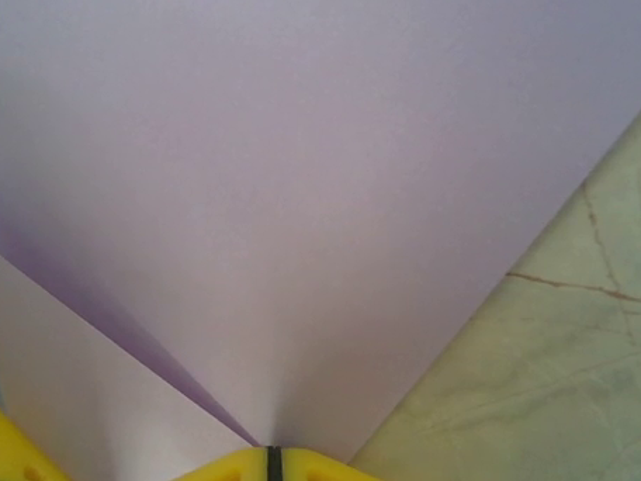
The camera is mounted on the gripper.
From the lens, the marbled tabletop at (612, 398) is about 7.1 cm away.
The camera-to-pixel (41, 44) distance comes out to 9.5 cm.
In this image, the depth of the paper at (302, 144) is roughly 8.0 cm.
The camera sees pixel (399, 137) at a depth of 7.5 cm.
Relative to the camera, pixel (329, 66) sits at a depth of 7.6 cm.
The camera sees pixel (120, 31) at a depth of 8.8 cm.
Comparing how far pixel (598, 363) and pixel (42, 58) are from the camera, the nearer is pixel (598, 363).
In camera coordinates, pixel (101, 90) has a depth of 9.2 cm.
